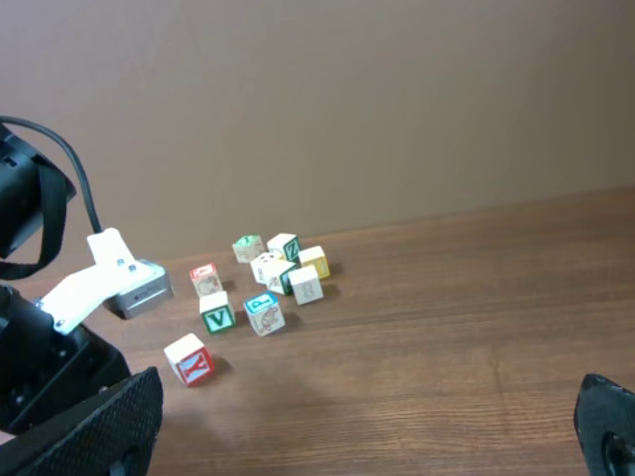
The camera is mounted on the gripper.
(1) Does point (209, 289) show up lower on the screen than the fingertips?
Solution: No.
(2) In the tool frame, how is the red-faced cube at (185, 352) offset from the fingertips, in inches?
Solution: In the gripper frame, the offset from the fingertips to the red-faced cube at (185, 352) is 6.5 in left, 7.1 in down and 9.1 in forward.
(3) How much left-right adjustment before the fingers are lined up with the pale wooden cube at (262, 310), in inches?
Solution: That's 4.3 in left.
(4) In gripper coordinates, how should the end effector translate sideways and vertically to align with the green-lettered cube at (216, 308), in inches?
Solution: The gripper should go 6.4 in left and 7.3 in down.
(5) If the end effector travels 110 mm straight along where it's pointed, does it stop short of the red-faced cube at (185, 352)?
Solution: Yes
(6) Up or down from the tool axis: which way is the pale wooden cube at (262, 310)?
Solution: To aim directly at the pale wooden cube at (262, 310), the end effector must shift, in its own frame, down.
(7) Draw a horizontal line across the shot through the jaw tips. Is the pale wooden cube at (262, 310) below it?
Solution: No.
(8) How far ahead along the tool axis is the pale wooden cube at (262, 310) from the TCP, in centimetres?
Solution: I'd say 28.9 cm.
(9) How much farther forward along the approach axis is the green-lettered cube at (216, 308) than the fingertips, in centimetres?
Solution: About 30.8 cm, forward only.
